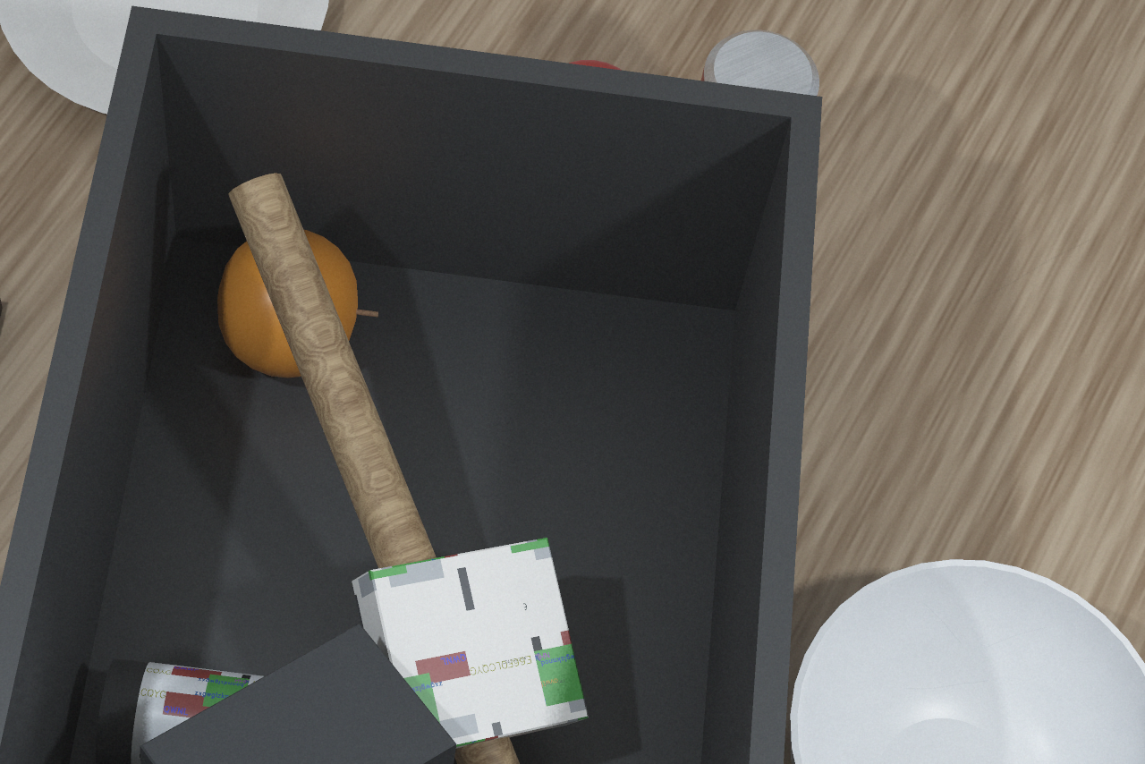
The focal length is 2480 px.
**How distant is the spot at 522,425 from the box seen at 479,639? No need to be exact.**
0.16 m

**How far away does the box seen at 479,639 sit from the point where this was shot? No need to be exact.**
1.04 m

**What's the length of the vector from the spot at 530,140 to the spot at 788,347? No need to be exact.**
0.17 m

